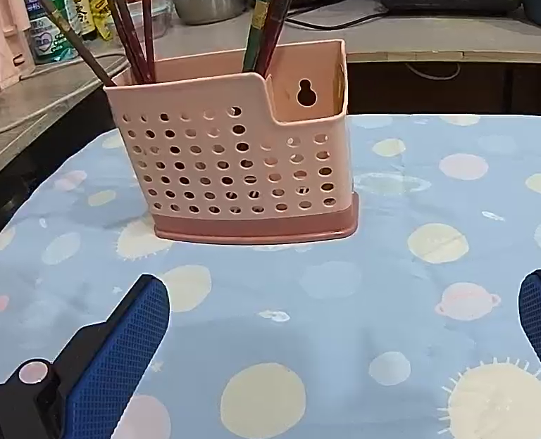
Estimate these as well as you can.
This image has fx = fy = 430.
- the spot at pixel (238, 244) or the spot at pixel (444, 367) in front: the spot at pixel (444, 367)
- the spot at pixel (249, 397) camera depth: 0.255 meters
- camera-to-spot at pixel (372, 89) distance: 0.727 meters
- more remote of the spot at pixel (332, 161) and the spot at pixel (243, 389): the spot at pixel (332, 161)
